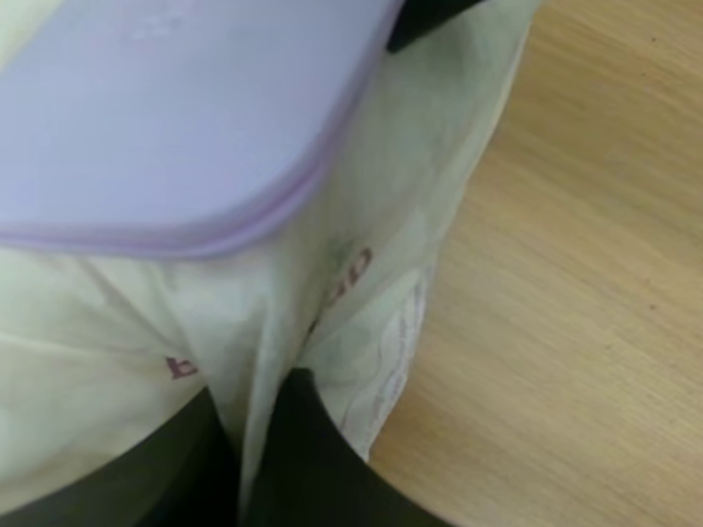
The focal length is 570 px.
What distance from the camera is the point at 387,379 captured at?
153 millimetres

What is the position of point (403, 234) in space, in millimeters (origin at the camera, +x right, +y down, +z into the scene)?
(16, -9, 177)

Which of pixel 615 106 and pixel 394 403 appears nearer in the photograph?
pixel 394 403

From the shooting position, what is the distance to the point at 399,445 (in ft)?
0.459

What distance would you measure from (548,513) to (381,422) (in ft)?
0.153

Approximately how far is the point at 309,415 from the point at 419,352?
5.6 centimetres

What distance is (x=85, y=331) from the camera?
0.146 metres

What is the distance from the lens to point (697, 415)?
16.0 cm

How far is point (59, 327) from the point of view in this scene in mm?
145

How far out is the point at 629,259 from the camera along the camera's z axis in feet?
0.589

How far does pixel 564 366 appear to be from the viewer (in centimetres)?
15.8

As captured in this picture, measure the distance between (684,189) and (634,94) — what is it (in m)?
0.041

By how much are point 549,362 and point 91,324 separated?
0.407 feet

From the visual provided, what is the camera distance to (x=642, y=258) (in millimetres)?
181

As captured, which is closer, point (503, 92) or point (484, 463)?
point (484, 463)

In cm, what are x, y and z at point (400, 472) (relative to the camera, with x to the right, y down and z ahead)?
(1.2, 5.1, 13.6)

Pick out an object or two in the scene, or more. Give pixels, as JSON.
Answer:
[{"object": "lilac lid", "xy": [172, 94]}]

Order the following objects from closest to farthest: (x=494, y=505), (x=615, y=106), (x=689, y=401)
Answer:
(x=494, y=505)
(x=689, y=401)
(x=615, y=106)
